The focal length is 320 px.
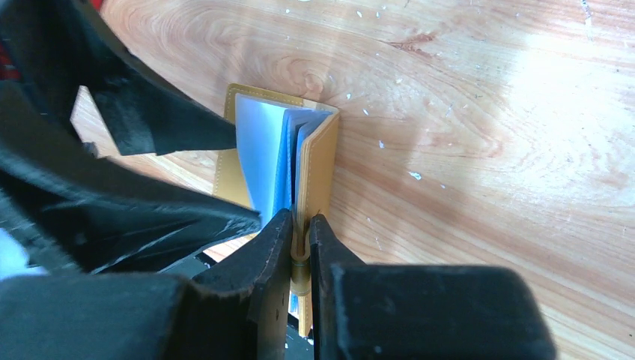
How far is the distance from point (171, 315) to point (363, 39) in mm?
181

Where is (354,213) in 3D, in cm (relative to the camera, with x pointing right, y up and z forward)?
(2.6, -2.2, 20.4)

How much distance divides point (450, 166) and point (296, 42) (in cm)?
12.0

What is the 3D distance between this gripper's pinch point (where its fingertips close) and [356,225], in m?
0.065

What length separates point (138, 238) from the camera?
0.140 m

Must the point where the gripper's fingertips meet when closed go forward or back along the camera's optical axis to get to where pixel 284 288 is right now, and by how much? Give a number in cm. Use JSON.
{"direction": "back", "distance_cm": 5.0}

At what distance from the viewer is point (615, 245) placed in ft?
0.472

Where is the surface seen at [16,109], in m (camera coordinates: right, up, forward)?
(-0.083, 0.019, 0.088)

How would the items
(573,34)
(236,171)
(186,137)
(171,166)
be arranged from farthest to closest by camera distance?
(171,166) → (236,171) → (186,137) → (573,34)

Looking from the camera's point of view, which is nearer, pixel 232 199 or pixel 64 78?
pixel 64 78

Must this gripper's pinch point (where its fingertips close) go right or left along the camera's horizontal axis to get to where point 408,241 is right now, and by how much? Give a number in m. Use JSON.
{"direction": "right", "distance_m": 0.062}

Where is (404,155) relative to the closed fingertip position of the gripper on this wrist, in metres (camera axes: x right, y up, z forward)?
(0.057, 0.031, 0.033)

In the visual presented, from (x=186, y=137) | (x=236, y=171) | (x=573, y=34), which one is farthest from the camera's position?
(x=236, y=171)

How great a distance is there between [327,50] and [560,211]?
0.149 metres

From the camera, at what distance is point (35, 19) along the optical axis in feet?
0.422

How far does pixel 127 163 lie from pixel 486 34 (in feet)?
1.024

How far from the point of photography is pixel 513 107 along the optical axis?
15.3 centimetres

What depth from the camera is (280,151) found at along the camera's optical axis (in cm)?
14.2

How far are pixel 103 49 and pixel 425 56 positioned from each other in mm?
159

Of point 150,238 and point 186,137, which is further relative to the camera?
point 186,137

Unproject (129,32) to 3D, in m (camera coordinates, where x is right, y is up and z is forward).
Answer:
(-0.161, 0.126, 0.276)

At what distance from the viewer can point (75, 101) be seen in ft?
0.504

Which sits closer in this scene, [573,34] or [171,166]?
[573,34]

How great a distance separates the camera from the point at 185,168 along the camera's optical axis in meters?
0.272

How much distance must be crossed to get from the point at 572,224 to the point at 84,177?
0.203m

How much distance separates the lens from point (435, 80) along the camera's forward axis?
0.168 metres

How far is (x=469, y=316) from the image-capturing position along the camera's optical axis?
0.102 feet
